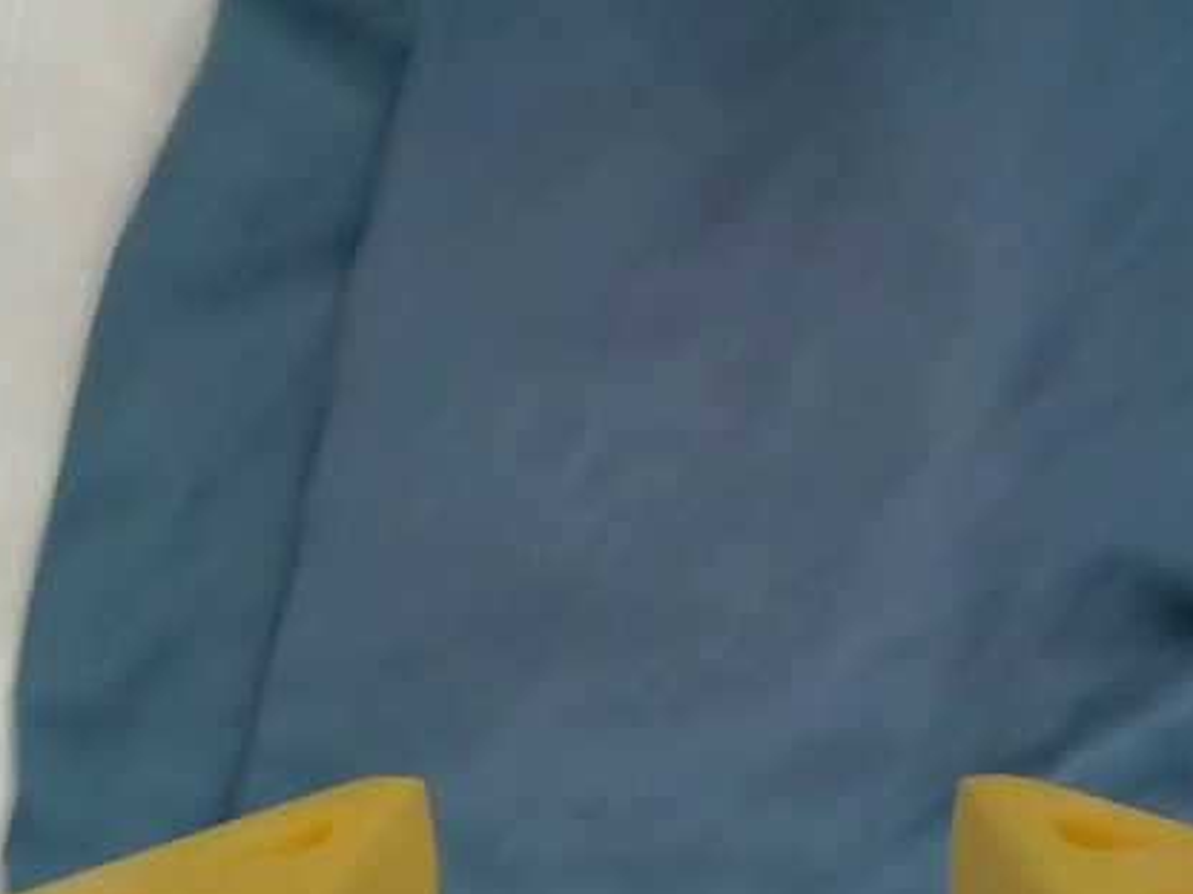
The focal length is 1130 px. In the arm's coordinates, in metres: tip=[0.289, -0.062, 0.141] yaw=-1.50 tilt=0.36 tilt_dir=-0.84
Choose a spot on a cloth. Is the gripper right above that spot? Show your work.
Cloth: at (844, 279)
Spot straight below the gripper: (495, 444)
Offset right in the picture ≈ 0.069 m
Offset up in the picture ≈ 0.028 m
Picture right, in the arm's axes = (cos(yaw), sin(yaw)) = (cos(-1.50), sin(-1.50)) = (0.071, -0.997)
Picture up, in the arm's axes = (-sin(yaw), cos(yaw)) = (0.997, 0.071)
Move = offset right * picture right + offset up * picture up = 0.069 * (0.071, -0.997) + 0.028 * (0.997, 0.071) = (0.033, -0.067) m
Goal = tip + move = (0.289, -0.062) + (0.033, -0.067) = (0.322, -0.129) m
Distance to move = sqrt(0.033^2 + (-0.067)^2) = 0.075 m
Lined up (within 0.02 m)? 0.075 >= 0.02, so no
